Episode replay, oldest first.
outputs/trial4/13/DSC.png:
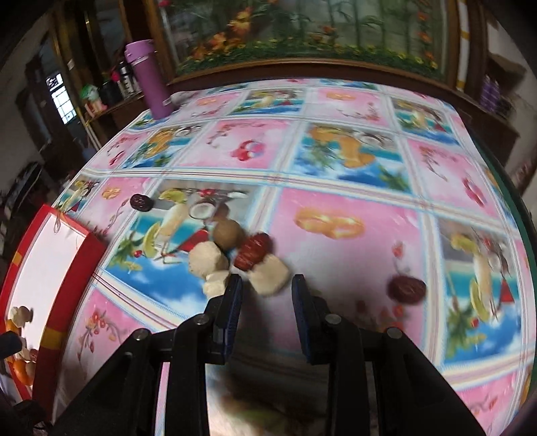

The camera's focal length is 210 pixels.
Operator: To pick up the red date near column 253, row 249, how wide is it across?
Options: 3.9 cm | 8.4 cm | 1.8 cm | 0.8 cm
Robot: 1.8 cm
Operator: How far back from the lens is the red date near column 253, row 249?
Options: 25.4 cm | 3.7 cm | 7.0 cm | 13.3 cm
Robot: 13.3 cm
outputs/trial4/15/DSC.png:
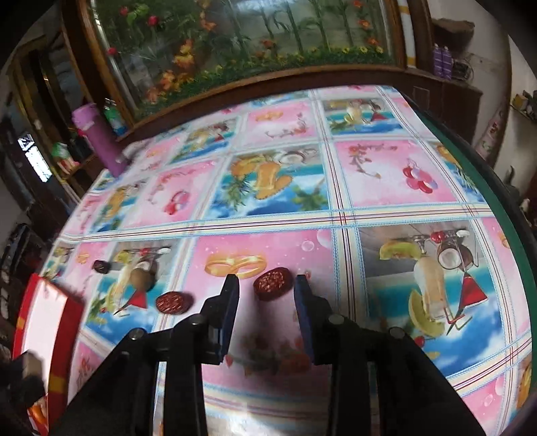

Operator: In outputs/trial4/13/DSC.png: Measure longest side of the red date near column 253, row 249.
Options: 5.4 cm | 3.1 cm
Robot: 3.1 cm
